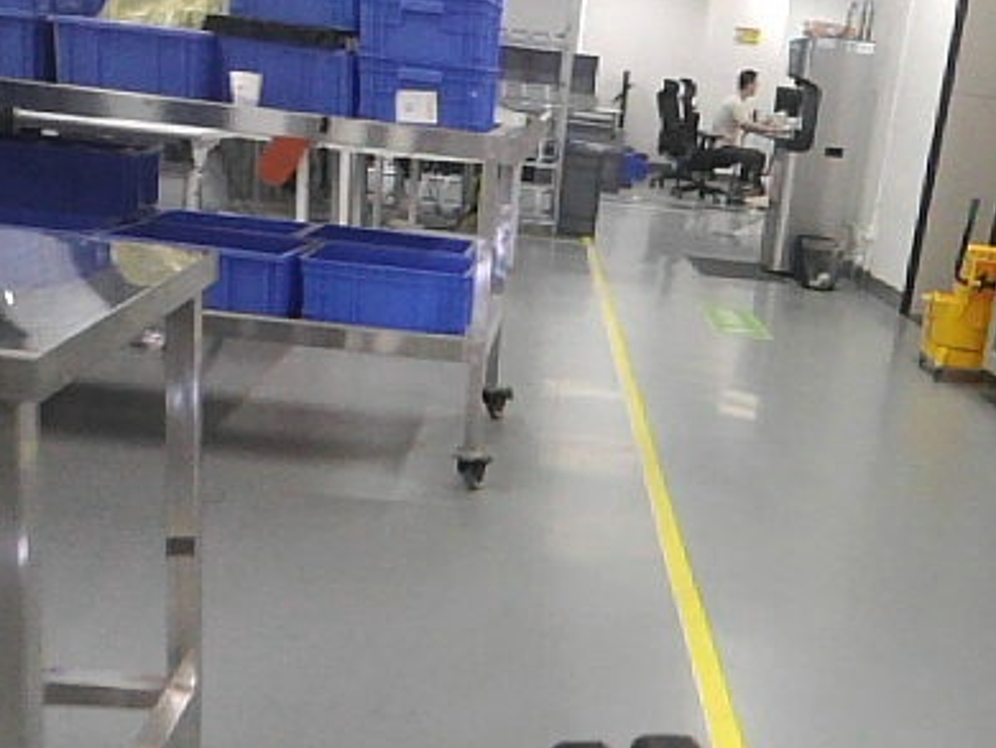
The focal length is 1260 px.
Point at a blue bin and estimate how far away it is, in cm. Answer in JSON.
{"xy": [98, 54], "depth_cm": 287.1}
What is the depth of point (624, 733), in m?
2.084
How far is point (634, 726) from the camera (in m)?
2.106
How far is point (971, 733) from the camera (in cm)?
222.3
